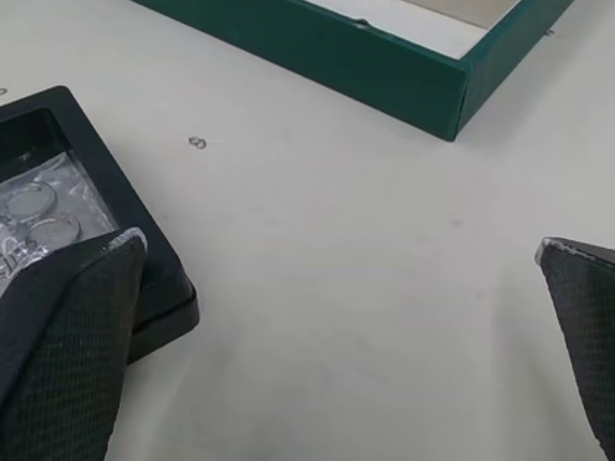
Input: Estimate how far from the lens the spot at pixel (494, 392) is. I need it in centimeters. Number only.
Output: 11
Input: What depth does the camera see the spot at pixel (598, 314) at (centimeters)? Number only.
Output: 9
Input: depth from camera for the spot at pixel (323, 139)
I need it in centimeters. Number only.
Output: 16
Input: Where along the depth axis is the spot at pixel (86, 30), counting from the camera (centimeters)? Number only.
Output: 19
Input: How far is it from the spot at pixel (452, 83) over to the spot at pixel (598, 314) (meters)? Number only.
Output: 0.07
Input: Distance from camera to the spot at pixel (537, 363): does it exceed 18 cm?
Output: No.
